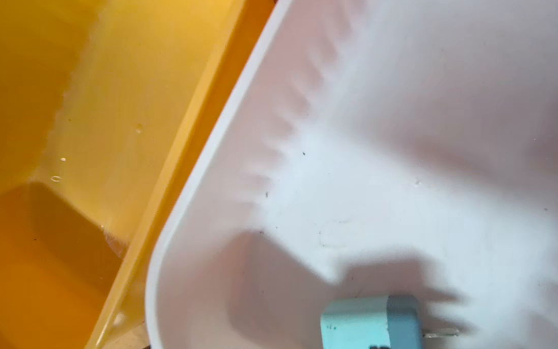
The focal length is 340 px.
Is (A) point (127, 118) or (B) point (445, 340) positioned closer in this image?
(B) point (445, 340)

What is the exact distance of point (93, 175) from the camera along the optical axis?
10.06 inches

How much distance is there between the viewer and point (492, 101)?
162 mm

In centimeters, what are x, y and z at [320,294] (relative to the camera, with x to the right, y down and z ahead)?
(2.3, 6.1, 18.7)

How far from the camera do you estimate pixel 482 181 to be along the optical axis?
0.526ft

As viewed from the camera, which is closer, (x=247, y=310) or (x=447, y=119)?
(x=447, y=119)

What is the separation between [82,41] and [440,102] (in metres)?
0.25

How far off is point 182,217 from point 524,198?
156 mm

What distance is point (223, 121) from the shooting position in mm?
147

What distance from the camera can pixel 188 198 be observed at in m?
0.15

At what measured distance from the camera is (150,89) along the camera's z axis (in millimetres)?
243

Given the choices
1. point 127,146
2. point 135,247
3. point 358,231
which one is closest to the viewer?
point 135,247

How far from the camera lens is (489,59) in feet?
0.54

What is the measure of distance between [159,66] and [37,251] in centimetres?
14.8

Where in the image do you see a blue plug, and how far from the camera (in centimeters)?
(354, 333), 15.3 centimeters

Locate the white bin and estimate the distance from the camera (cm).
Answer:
[516,59], 15.9 cm

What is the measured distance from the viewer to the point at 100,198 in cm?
25.1

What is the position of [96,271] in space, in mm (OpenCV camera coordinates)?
(-122, 61, 244)

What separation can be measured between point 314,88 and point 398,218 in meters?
0.08
